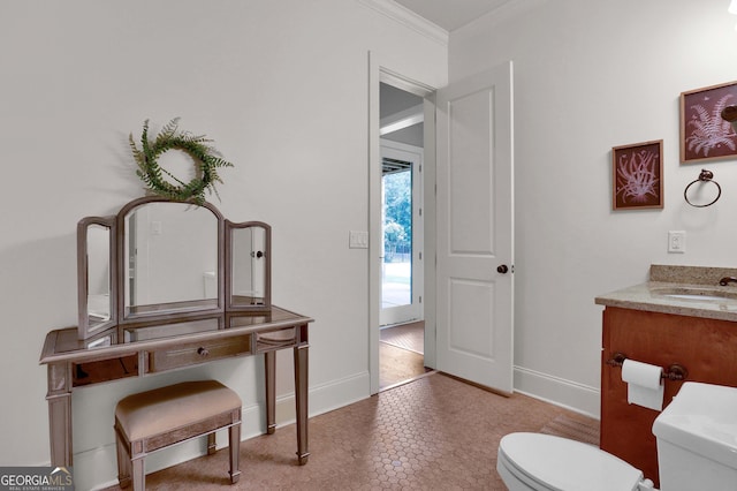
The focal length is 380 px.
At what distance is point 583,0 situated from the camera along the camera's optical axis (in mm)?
2461

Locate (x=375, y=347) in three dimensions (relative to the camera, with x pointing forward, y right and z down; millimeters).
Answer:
(2742, 54, 733)

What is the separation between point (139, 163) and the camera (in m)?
1.80

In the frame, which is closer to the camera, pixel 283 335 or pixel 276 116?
pixel 283 335

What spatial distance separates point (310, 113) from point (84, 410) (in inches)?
75.9

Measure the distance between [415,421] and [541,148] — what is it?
201 cm

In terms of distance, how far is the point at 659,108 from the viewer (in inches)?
85.4

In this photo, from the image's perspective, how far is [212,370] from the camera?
2.03 metres

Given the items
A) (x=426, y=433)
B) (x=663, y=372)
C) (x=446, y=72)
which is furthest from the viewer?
(x=446, y=72)

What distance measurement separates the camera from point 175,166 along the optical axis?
1.91 metres

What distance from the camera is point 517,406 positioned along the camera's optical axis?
254 cm

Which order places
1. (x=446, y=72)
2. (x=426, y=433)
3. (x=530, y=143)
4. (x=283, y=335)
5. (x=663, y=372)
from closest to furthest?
(x=663, y=372), (x=283, y=335), (x=426, y=433), (x=530, y=143), (x=446, y=72)

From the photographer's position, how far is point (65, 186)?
1655mm

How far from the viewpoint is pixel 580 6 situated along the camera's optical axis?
247 cm

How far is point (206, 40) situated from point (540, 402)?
3.02 metres

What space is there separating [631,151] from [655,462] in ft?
5.45

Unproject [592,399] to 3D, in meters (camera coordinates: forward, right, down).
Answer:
(2.42, 1.42, 0.98)

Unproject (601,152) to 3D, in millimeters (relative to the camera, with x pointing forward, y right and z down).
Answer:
(2387, 1460, -580)

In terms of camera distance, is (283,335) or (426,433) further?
(426,433)

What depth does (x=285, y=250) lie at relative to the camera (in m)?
2.29

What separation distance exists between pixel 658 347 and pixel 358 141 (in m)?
2.00

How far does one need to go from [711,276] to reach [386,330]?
3.36m

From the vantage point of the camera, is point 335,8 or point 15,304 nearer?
point 15,304
